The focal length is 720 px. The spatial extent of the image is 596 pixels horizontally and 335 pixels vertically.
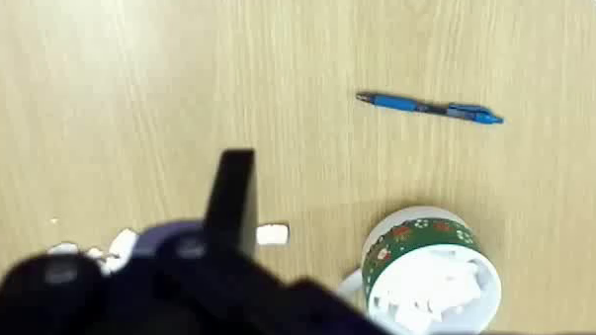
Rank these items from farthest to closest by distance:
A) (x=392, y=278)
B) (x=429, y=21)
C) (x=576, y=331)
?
(x=576, y=331) → (x=392, y=278) → (x=429, y=21)

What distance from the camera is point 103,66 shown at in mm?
614

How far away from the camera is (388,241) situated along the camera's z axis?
656 mm

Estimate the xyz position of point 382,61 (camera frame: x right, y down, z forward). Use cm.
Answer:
(7.5, -9.4, 63.7)

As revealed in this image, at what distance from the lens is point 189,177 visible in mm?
679

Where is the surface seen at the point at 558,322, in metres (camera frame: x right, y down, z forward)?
(0.288, 0.170, 0.816)

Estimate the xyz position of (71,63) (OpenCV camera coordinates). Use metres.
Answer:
(-0.190, -0.088, 0.608)

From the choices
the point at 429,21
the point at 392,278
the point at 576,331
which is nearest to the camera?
the point at 429,21

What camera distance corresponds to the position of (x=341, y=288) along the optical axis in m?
0.760

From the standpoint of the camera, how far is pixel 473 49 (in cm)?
64.0

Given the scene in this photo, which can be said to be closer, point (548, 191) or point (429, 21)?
point (429, 21)

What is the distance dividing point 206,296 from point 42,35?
53.9 centimetres

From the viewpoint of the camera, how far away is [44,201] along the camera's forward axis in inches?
26.66

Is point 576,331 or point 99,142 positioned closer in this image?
point 99,142

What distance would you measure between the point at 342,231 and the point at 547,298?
248mm

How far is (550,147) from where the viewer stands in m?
0.699

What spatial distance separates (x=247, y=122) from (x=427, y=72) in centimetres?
16.8

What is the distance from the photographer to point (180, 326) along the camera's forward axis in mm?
116

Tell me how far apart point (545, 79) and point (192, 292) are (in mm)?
613

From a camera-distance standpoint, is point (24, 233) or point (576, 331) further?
point (576, 331)

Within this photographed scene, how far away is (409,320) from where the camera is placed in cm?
70.8

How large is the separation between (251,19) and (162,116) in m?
0.119
